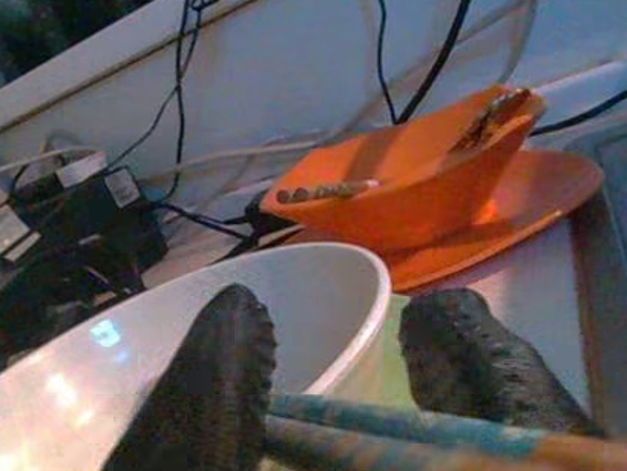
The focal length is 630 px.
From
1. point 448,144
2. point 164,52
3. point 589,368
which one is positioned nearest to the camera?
point 589,368

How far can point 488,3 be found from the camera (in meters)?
0.496

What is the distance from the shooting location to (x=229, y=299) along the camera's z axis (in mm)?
91

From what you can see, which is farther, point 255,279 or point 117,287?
point 117,287

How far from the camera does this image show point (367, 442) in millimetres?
66

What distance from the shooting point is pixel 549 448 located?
0.061 m

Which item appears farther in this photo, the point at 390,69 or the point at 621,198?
the point at 390,69

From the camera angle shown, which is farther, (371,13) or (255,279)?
(371,13)

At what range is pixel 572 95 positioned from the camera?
50.5cm

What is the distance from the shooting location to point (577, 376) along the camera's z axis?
21.7 centimetres

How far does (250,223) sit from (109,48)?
23.2 centimetres

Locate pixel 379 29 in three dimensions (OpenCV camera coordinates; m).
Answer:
(0.054, -0.171, 0.528)

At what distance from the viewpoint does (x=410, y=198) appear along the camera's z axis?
13.28 inches

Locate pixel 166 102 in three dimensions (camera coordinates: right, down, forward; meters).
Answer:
(-0.151, -0.135, 0.631)

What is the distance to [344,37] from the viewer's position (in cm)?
54.1

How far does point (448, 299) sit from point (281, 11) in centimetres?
50.7

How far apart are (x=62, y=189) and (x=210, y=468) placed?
61.3cm

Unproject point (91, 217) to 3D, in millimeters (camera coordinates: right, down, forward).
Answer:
(-219, -18, 600)

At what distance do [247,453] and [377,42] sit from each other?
50.6cm

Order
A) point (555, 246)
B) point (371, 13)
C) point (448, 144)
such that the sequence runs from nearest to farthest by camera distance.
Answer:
point (555, 246)
point (448, 144)
point (371, 13)

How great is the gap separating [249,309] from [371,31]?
1.579 feet

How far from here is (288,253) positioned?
0.226 m

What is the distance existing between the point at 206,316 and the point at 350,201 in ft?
0.821
